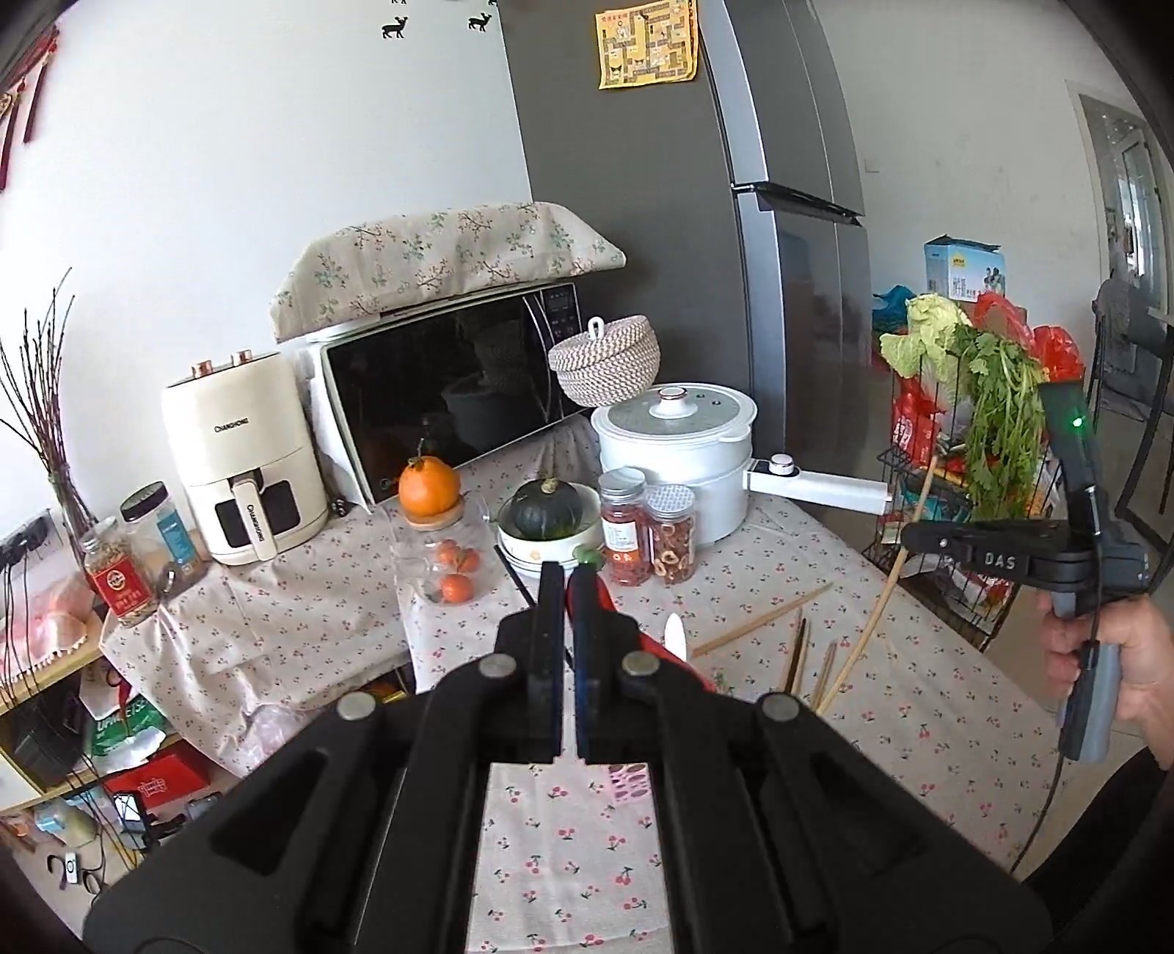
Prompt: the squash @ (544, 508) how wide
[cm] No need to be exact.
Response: It measures about 10 cm.

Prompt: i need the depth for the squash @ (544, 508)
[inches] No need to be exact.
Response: Close to 23 in.

